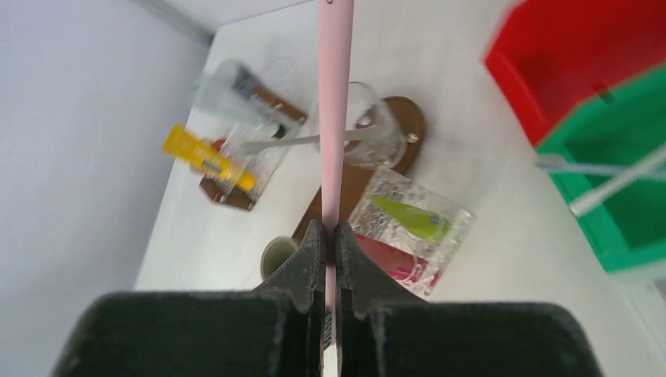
<question>I'd like the distance from the camera to the spot at (609, 234).</question>
<answer>10.3 in from the camera.</answer>
<question>Note to self: check how much farther the spot at (239, 253) is from the camera than the spot at (572, 75).</question>
<answer>The spot at (239, 253) is farther by 9.0 in.</answer>
<question>Is the spot at (404, 114) at less than 10 in from the camera?</question>
<answer>no</answer>
<question>I want to know how far the spot at (31, 291) is from the camera.</question>
<answer>It's roughly 26.1 in from the lens.</answer>
<question>At what distance from the camera does the spot at (554, 168) appear?</question>
<answer>It's roughly 11.1 in from the lens.</answer>
<question>Can you estimate how far the spot at (572, 75) is from the spot at (404, 114)?</question>
<answer>That's roughly 6.9 in.</answer>
